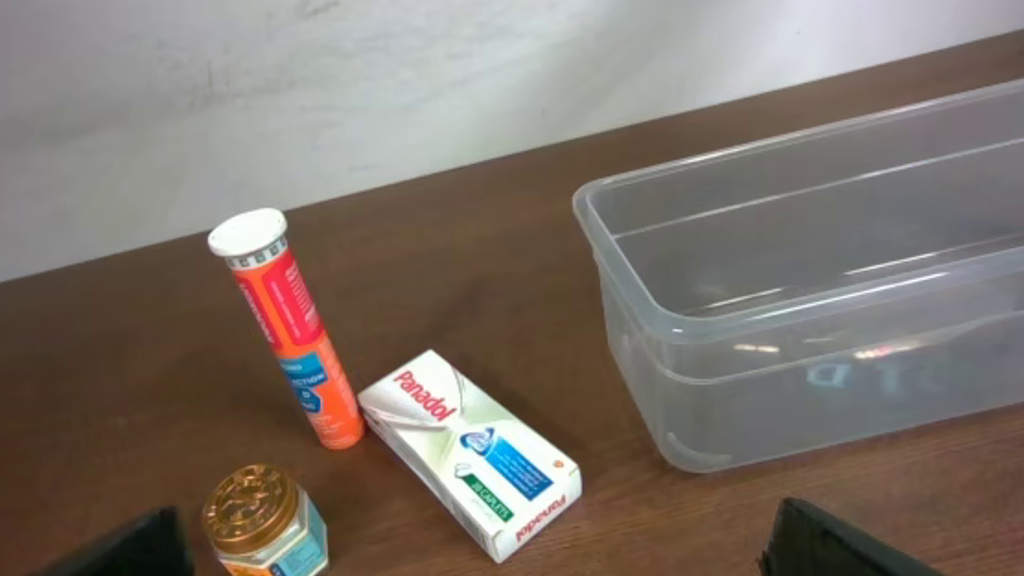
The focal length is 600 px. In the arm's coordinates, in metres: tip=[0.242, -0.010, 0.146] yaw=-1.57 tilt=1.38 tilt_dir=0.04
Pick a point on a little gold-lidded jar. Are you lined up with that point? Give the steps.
Little gold-lidded jar: at (264, 523)
Going straight down, the gripper lands: below the picture
Gap right in the picture ≈ -0.111 m
Gap up in the picture ≈ 0.089 m
Picture right, in the arm's axes = (cos(yaw), sin(yaw)) = (cos(-1.57), sin(-1.57)) = (0.001, -1.000)
Picture up, in the arm's axes = (-sin(yaw), cos(yaw)) = (1.000, 0.001)
Move = gap right × picture right + gap up × picture up = -0.111 × (0.001, -1.000) + 0.089 × (1.000, 0.001) = (0.089, 0.111) m
New position = tip + move = (0.242, -0.010) + (0.089, 0.111) = (0.331, 0.101) m
Distance to move = √(0.089² + 0.111²) = 0.142 m
Lined up (within 0.02 m)? 0.142 ≥ 0.02, so no
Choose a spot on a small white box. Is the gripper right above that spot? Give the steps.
Small white box: at (501, 477)
Going straight down, the gripper lands: below the picture
Gap right in the picture ≈ -0.016 m
Gap up in the picture ≈ 0.116 m
Picture right, in the arm's axes = (cos(yaw), sin(yaw)) = (cos(-1.57), sin(-1.57)) = (0.001, -1.000)
Picture up, in the arm's axes = (-sin(yaw), cos(yaw)) = (1.000, 0.001)
Move = gap right × picture right + gap up × picture up = -0.016 × (0.001, -1.000) + 0.116 × (1.000, 0.001) = (0.116, 0.016) m
New position = tip + move = (0.242, -0.010) + (0.116, 0.016) = (0.358, 0.006) m
Distance to move = √(0.116² + 0.016²) = 0.117 m
Lined up (within 0.02 m)? 0.117 ≥ 0.02, so no
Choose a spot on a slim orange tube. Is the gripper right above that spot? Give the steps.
Slim orange tube: at (247, 240)
Going straight down, the gripper lands: below the picture
Gap right in the picture ≈ -0.107 m
Gap up in the picture ≈ 0.169 m
Picture right, in the arm's axes = (cos(yaw), sin(yaw)) = (cos(-1.57), sin(-1.57)) = (0.001, -1.000)
Picture up, in the arm's axes = (-sin(yaw), cos(yaw)) = (1.000, 0.001)
Move = gap right × picture right + gap up × picture up = -0.107 × (0.001, -1.000) + 0.169 × (1.000, 0.001) = (0.169, 0.107) m
New position = tip + move = (0.242, -0.010) + (0.169, 0.107) = (0.411, 0.097) m
Distance to move = √(0.169² + 0.107²) = 0.200 m
Lined up (within 0.02 m)? 0.200 ≥ 0.02, so no
